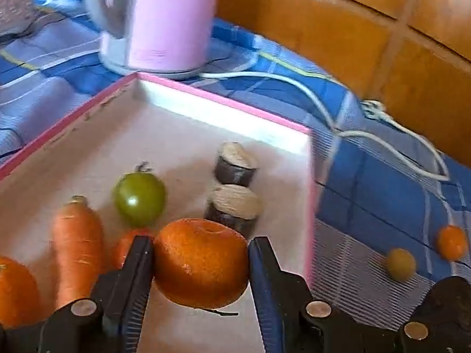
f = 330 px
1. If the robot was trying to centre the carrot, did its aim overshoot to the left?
no
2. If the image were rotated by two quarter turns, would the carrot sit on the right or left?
right
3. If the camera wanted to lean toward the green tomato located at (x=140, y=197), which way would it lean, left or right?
left
